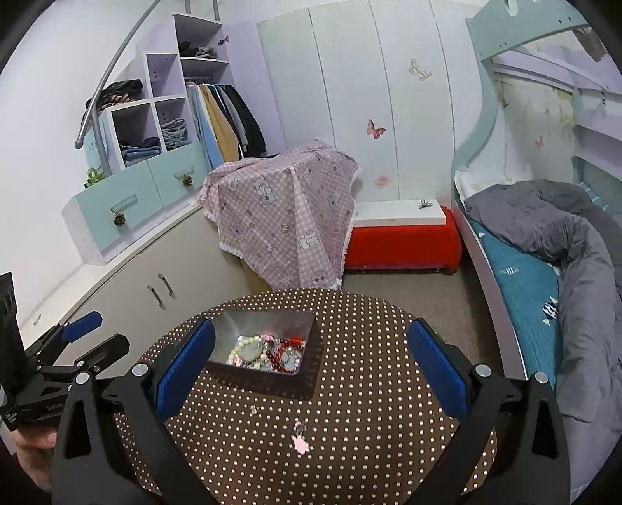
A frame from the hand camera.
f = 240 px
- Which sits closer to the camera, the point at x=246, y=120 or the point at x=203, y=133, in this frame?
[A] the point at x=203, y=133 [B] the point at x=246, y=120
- A
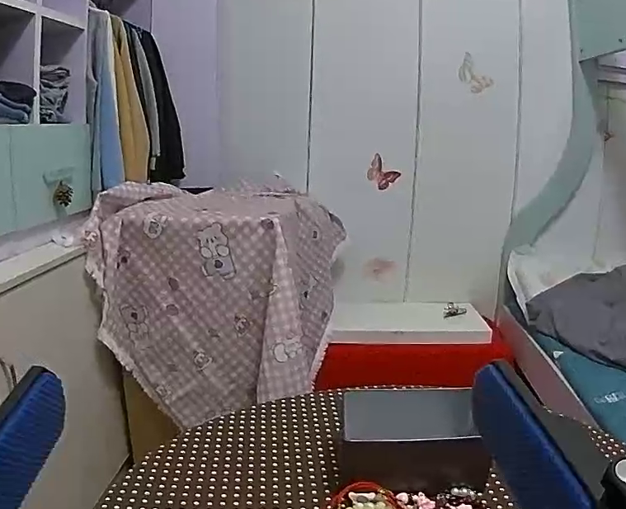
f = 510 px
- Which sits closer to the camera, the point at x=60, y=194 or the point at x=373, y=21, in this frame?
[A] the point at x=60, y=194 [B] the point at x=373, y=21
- A
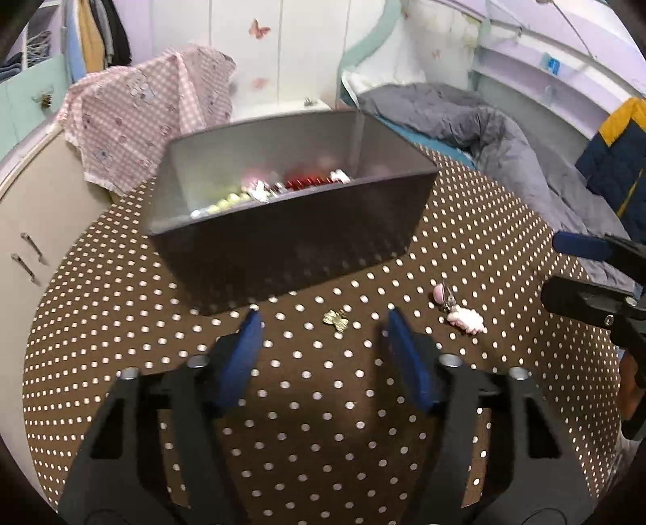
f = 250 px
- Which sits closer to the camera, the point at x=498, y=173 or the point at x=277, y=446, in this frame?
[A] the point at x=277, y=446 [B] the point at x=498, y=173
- A
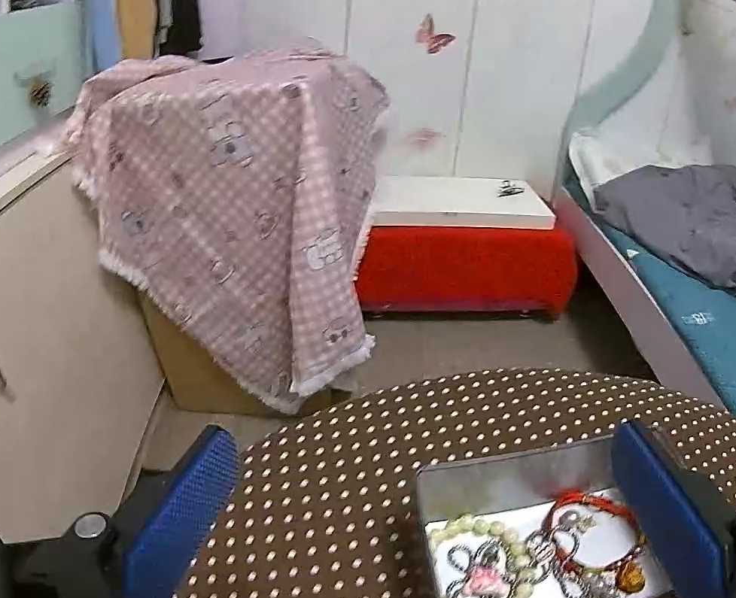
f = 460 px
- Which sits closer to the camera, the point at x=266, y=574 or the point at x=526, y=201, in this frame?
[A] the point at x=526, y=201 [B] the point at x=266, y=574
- B
